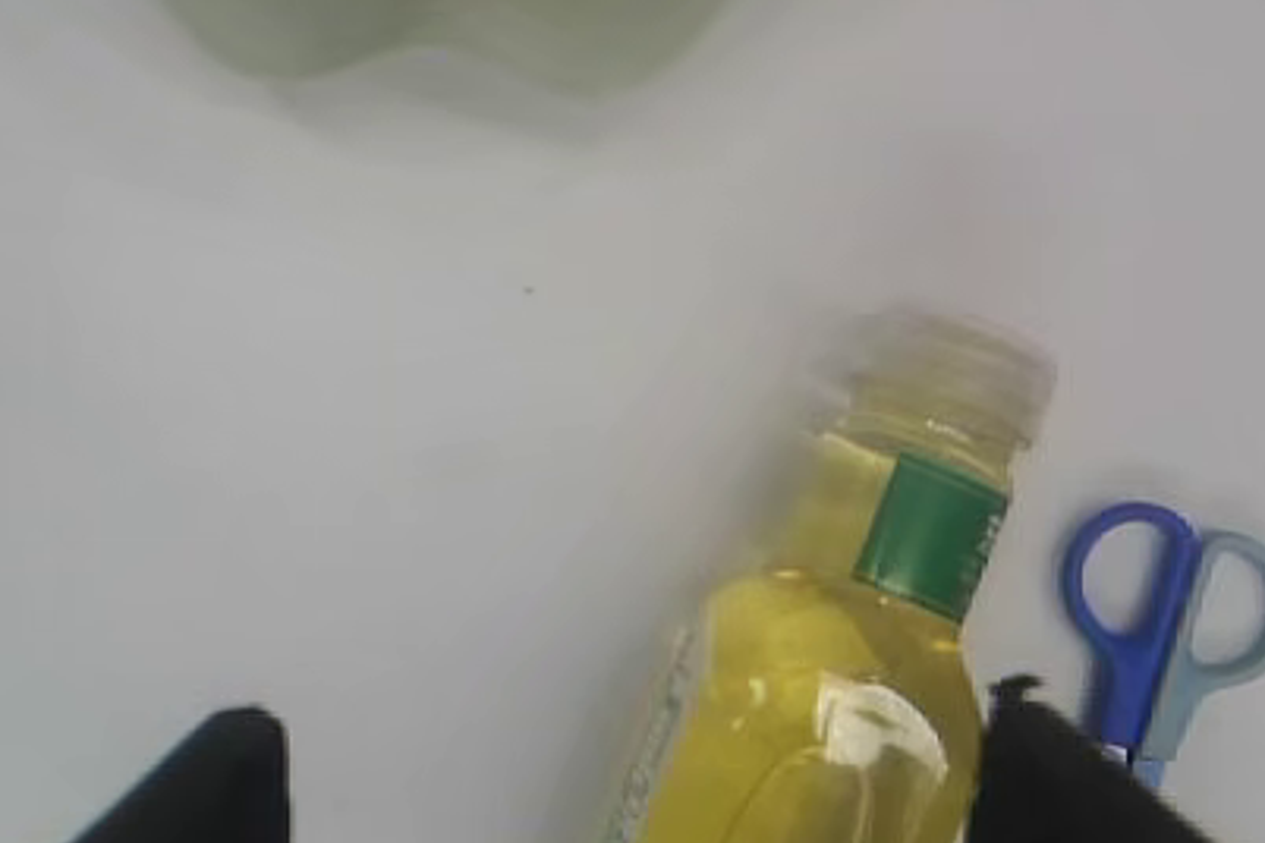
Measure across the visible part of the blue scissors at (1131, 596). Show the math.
Physical size ~ 4.7 cm
Endpoints: (1071, 540), (1227, 687)
Apparent size = sqrt((1227 - 1071)**2 + (687 - 540)**2) = 214 px
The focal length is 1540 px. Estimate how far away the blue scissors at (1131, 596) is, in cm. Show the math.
Depth = focal length * physical size / apparent size = 1540 * 4.7 / 214 = 33.8 cm
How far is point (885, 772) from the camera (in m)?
0.294
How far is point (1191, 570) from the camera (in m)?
0.349
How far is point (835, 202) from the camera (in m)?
0.357
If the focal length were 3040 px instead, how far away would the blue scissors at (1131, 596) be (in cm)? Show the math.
Depth = focal length * physical size / apparent size = 3040 * 4.7 / 214 = 66.8 cm
